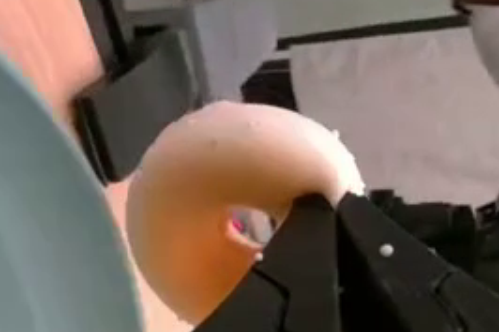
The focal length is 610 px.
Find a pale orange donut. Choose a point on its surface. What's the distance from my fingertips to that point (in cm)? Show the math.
Where the fingertips would meet: at (323, 212), depth ≈ 11.0 cm
Pale orange donut: at (224, 203), depth ≈ 10.7 cm
Forward = object depth - fingertip depth = 10.7 - 11.0 = -0.3 cm
Right of the fingertips ≈ -1.8 cm
Down from the fingertips ≈ -0.2 cm
Total distance = √(forward² + right² + down²) = √((-0.3)² + (-1.8)² + (-0.2)²) = 1.8 cm
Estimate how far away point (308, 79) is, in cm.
202.7
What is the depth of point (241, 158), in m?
0.104
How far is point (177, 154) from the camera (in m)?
0.106
